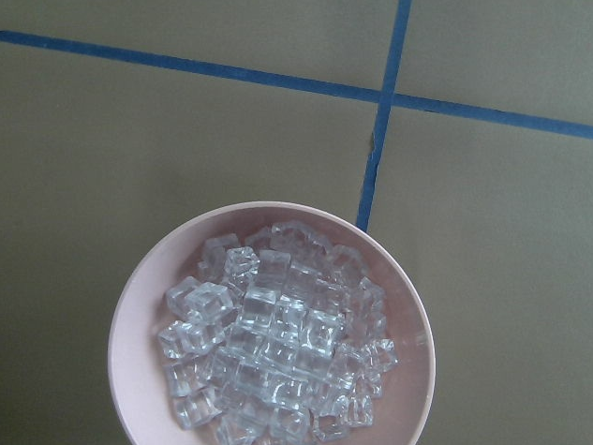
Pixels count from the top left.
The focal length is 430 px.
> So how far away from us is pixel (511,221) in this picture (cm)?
around 34.9 centimetres
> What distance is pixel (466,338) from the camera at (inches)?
around 14.0 inches
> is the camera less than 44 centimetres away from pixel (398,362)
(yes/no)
yes
